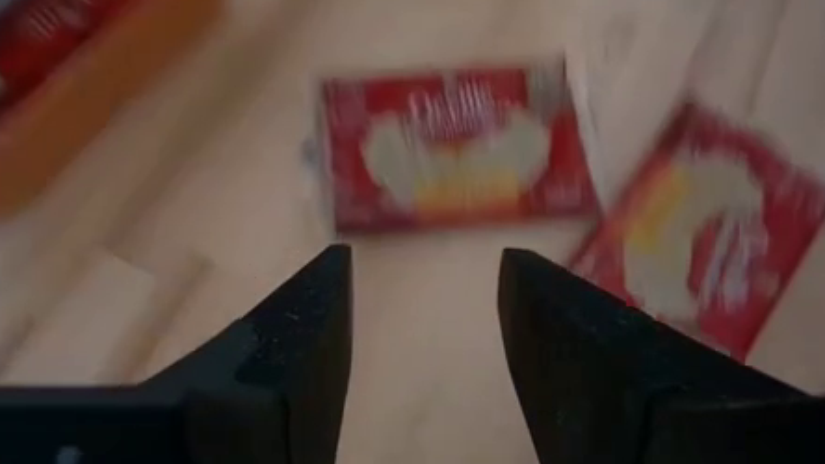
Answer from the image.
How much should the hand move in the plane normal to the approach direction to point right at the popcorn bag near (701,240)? The alignment correction needed for the popcorn bag near (701,240) in gripper coordinates is 7.1 inches to the right and 4.1 inches down.
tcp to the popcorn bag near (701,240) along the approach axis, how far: Moving straight along its axis, the tool tip reaches the level of the popcorn bag near (701,240) after 8.8 inches.
